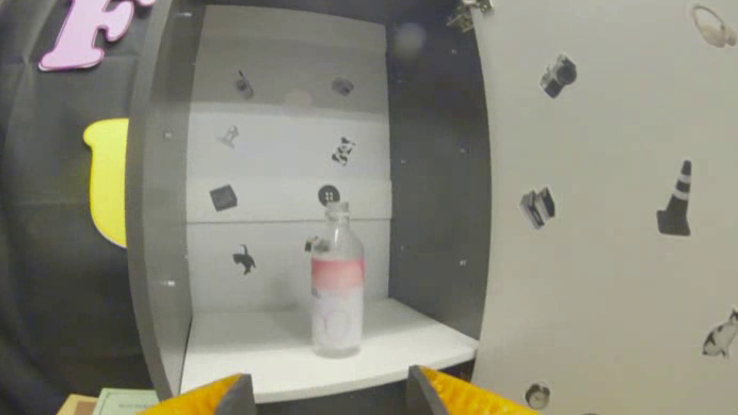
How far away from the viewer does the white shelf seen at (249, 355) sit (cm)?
35.7 cm
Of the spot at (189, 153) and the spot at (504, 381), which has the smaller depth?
the spot at (504, 381)
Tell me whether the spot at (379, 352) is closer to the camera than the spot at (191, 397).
nope
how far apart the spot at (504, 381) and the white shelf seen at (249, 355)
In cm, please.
31.1 cm
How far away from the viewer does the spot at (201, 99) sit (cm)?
48.9 cm
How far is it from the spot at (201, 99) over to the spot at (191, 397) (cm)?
52.6 cm
